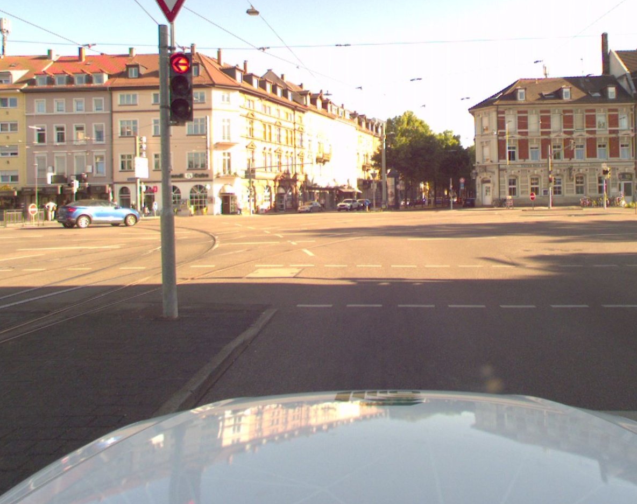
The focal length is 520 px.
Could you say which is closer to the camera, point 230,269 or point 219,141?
point 230,269

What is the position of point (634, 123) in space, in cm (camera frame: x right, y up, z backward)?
(3476, 1373, -5274)

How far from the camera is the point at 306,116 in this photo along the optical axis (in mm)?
76206

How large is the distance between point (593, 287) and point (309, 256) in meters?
6.46

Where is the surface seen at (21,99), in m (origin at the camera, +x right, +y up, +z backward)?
(-32.86, 17.05, -60.68)

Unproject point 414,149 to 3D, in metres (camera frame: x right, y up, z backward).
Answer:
(12.89, 13.28, -66.80)

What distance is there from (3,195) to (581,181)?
214 ft

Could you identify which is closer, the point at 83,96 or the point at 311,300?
the point at 311,300

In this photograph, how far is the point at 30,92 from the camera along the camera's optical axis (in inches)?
2376

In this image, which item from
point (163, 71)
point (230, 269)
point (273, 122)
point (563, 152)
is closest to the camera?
point (163, 71)

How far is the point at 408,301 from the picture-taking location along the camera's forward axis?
7363 millimetres

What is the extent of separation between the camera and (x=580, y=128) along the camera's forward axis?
5371 cm

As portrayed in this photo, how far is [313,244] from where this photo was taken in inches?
604

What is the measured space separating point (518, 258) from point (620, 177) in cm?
5141

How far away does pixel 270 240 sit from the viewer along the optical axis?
1731cm

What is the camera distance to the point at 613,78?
5622 centimetres

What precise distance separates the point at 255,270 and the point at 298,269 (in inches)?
32.2

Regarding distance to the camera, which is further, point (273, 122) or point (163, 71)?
point (273, 122)

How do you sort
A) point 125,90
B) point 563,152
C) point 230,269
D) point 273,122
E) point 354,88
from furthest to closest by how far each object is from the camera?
point 273,122
point 125,90
point 563,152
point 354,88
point 230,269

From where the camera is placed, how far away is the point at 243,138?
60.7 m

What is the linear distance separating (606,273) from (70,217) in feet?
87.1

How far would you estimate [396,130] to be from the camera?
219 ft

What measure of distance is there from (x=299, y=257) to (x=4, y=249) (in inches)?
414
